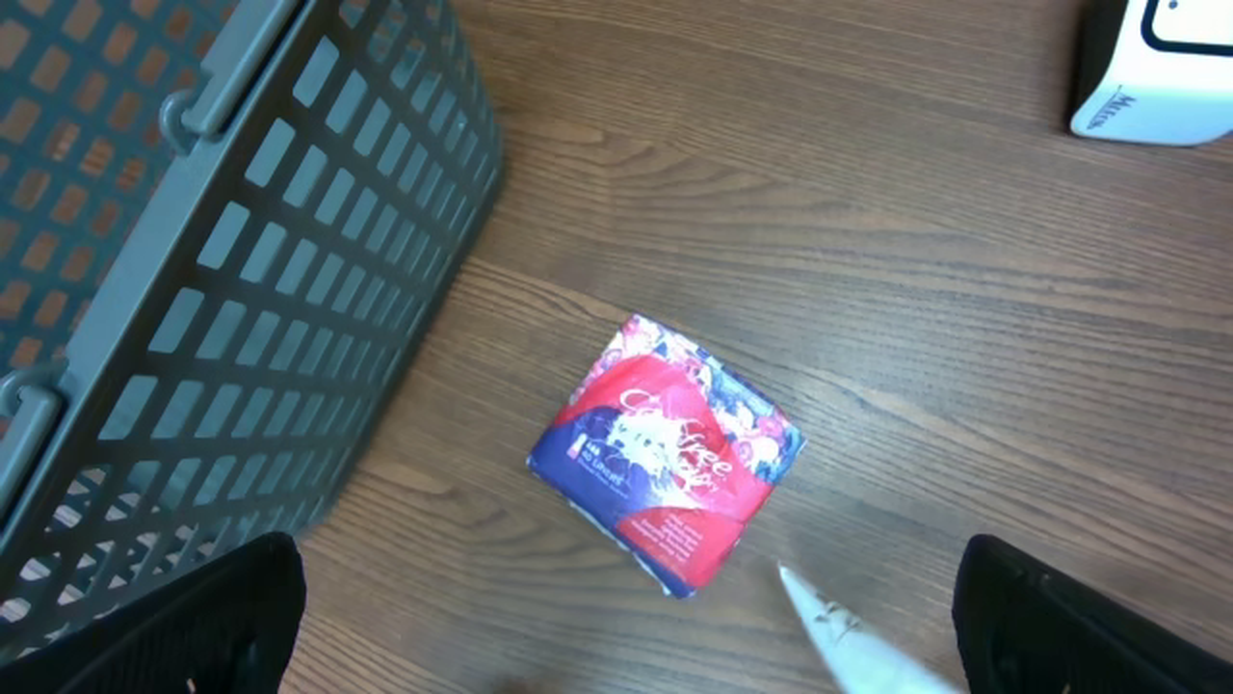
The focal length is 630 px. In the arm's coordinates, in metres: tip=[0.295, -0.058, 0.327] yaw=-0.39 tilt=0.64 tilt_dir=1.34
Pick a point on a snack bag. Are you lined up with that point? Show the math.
Snack bag: at (665, 452)
Where the gripper would land if it went straight down: (670, 487)
Error right in the picture: about -0.003 m
Error up in the picture: about 0.020 m
Picture right, in the arm's axes = (cos(yaw), sin(yaw)) = (cos(-0.39), sin(-0.39)) = (0.925, -0.380)
Picture up, in the arm's axes = (-sin(yaw), cos(yaw)) = (0.380, 0.925)
Move = error right * picture right + error up * picture up = -0.003 * (0.925, -0.380) + 0.020 * (0.380, 0.925) = (0.005, 0.020) m
Goal = tip + move = (0.295, -0.058) + (0.005, 0.020) = (0.300, -0.038) m
Distance to move = sqrt(0.005^2 + 0.020^2) = 0.021 m
Lined up (within 0.02 m)? 0.021 >= 0.02, so no
